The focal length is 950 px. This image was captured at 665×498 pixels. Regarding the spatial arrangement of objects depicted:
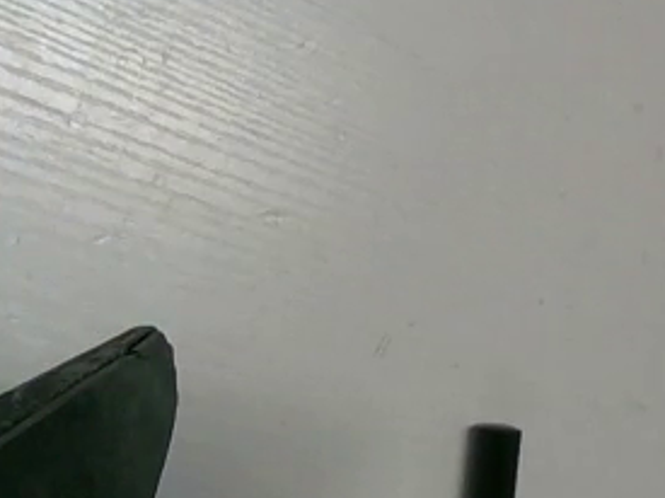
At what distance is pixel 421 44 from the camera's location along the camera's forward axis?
0.271 m

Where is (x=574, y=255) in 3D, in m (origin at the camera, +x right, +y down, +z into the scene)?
(0.078, 0.002, 0.299)

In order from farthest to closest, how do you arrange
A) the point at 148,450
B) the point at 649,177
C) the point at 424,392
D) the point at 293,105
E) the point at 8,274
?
1. the point at 649,177
2. the point at 424,392
3. the point at 293,105
4. the point at 8,274
5. the point at 148,450

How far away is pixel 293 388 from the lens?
258 mm

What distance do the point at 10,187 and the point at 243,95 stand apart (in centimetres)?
6.0

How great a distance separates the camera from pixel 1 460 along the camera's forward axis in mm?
102

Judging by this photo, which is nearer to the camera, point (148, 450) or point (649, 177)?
point (148, 450)

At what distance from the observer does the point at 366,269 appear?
0.872 ft

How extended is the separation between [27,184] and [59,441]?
12.3 cm

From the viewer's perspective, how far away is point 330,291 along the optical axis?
26.1 centimetres

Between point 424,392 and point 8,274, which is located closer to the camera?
point 8,274

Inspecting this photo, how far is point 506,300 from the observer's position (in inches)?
11.32

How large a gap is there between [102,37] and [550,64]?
0.135 metres

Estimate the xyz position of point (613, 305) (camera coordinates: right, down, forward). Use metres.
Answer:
(0.093, 0.019, 0.307)

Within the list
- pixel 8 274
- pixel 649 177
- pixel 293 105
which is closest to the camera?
pixel 8 274

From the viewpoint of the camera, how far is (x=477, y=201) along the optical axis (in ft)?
0.923

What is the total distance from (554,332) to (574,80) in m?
0.081

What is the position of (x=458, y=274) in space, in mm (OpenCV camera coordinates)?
(38, 8, 279)

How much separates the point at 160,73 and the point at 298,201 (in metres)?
0.048

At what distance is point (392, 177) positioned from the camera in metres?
0.268

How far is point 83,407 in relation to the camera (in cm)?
12.2

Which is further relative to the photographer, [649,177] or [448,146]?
[649,177]

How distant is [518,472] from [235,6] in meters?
0.162
